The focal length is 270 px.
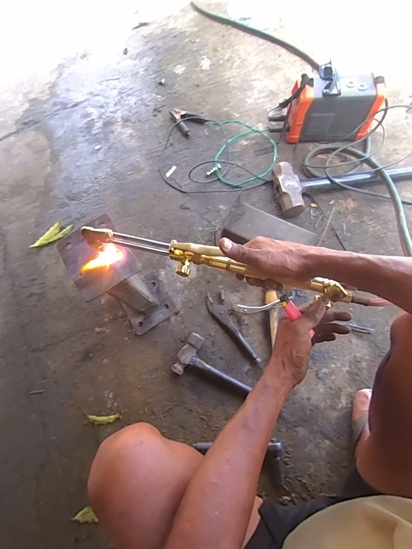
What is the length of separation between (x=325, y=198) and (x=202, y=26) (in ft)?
3.04

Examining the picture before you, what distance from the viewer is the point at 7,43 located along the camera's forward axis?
1202 millimetres

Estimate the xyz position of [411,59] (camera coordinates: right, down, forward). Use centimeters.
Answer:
(67.5, -70.8, 89.9)

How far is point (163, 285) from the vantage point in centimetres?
76.3

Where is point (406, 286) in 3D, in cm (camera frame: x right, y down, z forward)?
(22.1, 1.3, 30.2)

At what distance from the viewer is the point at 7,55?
1211 mm

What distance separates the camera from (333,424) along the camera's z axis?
1.961ft

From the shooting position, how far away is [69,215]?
87.6cm

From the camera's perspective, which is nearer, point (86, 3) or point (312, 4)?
point (312, 4)

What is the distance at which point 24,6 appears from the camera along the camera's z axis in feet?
3.95

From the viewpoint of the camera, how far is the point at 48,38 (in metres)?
1.21

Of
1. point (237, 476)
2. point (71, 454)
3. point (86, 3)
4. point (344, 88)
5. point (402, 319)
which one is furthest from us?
point (86, 3)

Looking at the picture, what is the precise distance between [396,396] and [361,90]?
784mm

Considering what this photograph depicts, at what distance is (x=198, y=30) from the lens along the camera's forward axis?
3.665 feet

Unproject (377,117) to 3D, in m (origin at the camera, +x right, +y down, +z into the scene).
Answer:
(0.524, -0.479, 0.835)

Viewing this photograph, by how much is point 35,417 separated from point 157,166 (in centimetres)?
78.9

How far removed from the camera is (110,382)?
2.263 ft

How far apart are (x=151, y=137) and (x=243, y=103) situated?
0.35 metres

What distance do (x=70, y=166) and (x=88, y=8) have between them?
0.85 m

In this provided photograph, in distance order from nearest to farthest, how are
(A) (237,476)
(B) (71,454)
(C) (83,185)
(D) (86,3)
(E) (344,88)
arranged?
(A) (237,476) < (B) (71,454) < (E) (344,88) < (C) (83,185) < (D) (86,3)

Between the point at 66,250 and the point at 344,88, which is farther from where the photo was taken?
the point at 344,88

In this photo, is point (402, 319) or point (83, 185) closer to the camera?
point (402, 319)

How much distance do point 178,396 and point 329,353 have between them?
1.235ft
